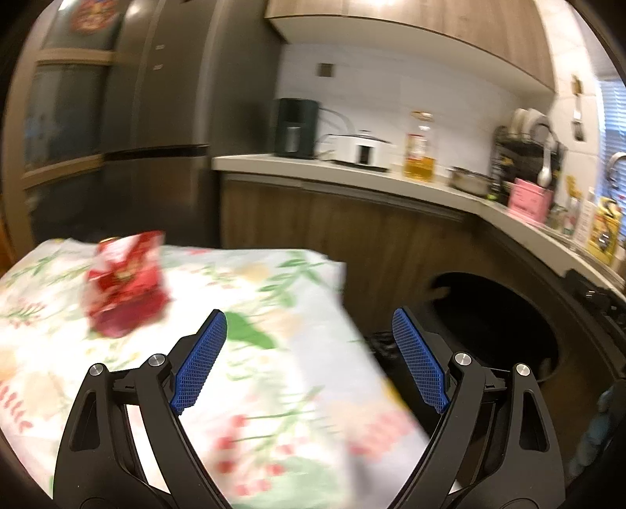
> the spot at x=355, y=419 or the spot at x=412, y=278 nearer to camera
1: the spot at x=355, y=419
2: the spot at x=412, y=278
1: the spot at x=355, y=419
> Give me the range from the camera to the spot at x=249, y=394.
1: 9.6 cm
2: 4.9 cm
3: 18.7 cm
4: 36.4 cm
3: 18.7 cm
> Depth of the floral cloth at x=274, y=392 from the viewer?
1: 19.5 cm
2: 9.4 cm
1: 19.5 cm
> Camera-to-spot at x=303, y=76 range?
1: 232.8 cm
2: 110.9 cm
2: 110.9 cm
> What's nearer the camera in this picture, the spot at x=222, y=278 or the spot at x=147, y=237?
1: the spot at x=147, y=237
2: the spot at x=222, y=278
1: the spot at x=147, y=237
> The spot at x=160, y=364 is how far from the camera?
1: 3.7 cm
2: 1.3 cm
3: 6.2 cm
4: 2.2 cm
3: 6.2 cm
